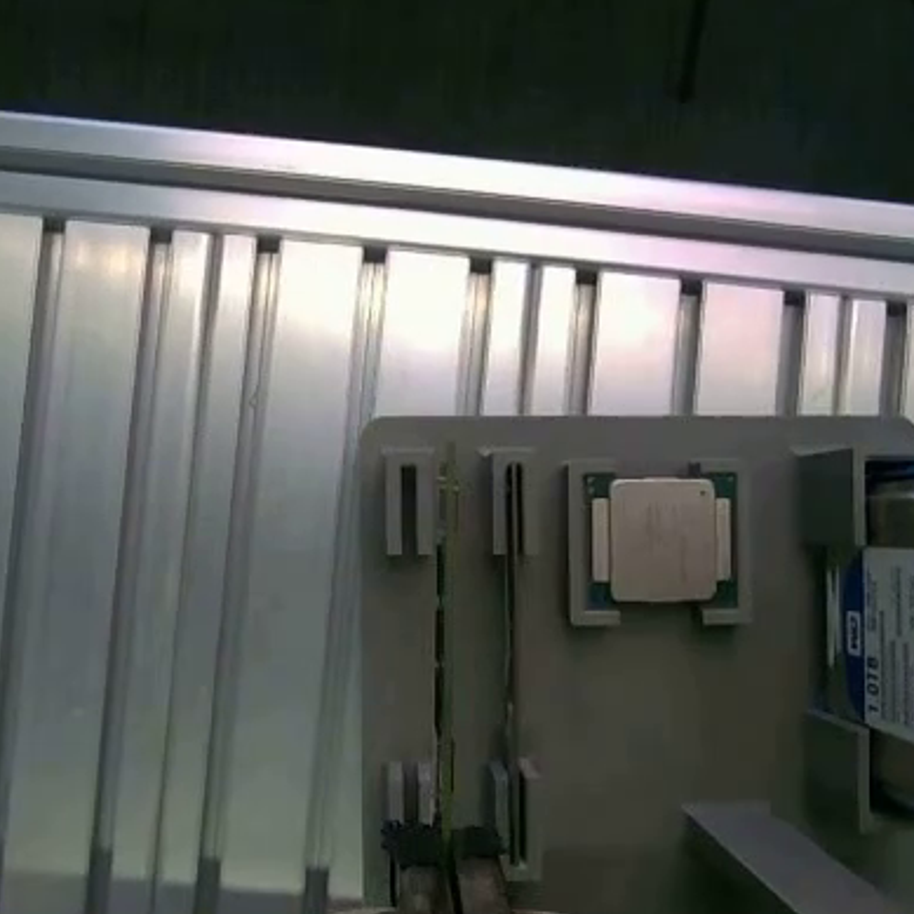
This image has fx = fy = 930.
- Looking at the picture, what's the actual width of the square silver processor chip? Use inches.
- 1.5 inches
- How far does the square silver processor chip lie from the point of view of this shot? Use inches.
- 12.7 inches
